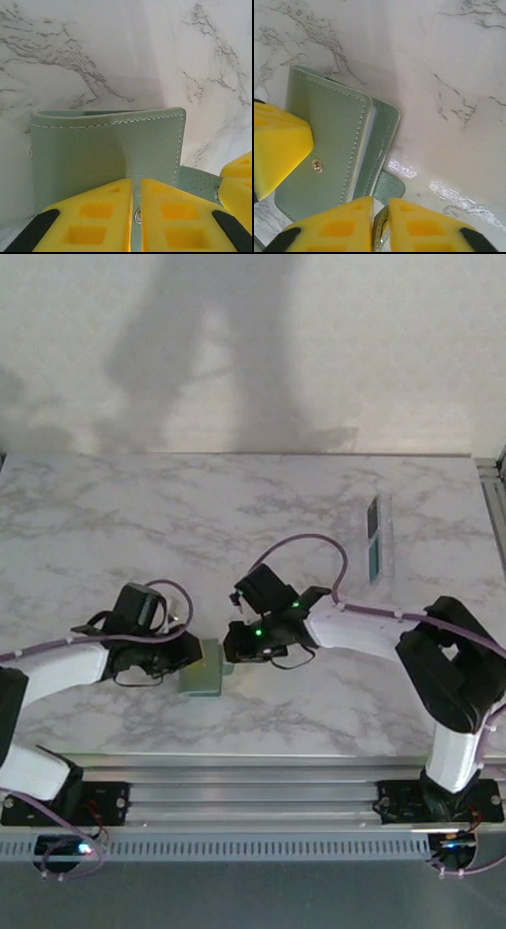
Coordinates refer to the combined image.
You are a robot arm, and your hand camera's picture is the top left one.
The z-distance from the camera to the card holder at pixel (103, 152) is 7.8 cm.
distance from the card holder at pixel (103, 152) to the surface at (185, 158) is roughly 9.3 cm
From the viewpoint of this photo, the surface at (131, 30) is 9.6 cm away.
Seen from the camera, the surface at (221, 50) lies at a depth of 14.3 cm.
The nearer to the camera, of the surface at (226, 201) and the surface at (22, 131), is the surface at (22, 131).
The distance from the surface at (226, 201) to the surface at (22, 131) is 10.8 cm.
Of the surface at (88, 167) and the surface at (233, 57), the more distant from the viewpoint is the surface at (233, 57).
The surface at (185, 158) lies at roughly 15.2 cm from the camera.
